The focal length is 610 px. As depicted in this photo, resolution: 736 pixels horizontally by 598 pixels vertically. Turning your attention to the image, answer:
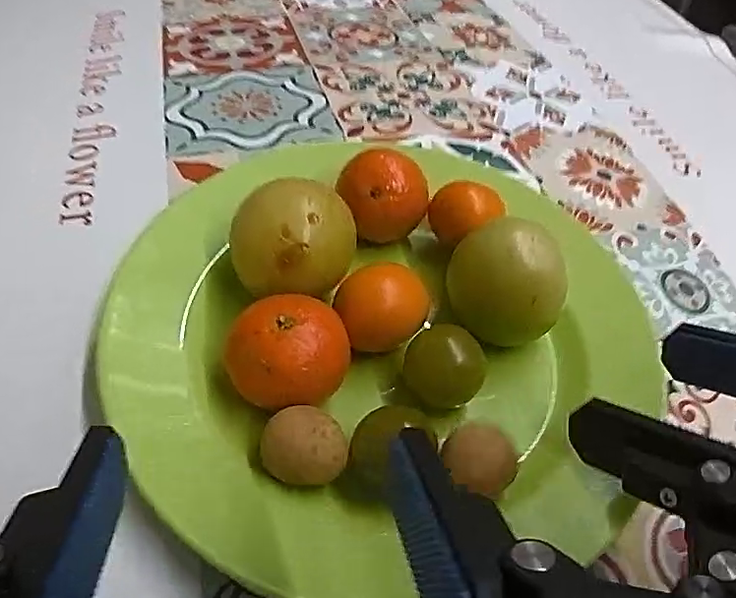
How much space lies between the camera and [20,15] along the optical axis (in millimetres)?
431

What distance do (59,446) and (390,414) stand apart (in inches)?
4.64

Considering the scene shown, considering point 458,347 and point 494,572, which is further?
point 458,347

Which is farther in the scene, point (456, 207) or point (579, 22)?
point (579, 22)

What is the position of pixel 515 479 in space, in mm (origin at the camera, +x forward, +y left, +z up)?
(201, -53, -62)

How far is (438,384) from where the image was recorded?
0.678 feet

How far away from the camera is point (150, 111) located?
13.21 inches

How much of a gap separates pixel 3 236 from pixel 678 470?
11.46 inches

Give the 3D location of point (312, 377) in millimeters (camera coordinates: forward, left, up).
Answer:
(193, 18, -25)

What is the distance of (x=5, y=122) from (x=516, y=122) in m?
0.325

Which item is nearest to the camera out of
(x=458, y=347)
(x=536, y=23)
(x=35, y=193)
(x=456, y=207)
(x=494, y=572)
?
(x=494, y=572)

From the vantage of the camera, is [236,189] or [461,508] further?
[236,189]

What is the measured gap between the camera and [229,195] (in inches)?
10.27

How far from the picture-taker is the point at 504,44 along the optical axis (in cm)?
45.0

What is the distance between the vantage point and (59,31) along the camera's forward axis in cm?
40.8

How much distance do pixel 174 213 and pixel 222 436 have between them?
103mm

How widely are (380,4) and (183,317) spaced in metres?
0.374

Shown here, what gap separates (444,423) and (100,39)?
0.379m

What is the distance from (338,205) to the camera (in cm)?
22.5

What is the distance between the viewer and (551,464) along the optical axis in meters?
0.204

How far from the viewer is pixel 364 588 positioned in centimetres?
16.1

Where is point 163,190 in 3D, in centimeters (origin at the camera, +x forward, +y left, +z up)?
(28.8, 10.2, 5.5)

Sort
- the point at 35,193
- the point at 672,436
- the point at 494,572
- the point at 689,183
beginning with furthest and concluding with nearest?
the point at 689,183 > the point at 35,193 > the point at 672,436 > the point at 494,572
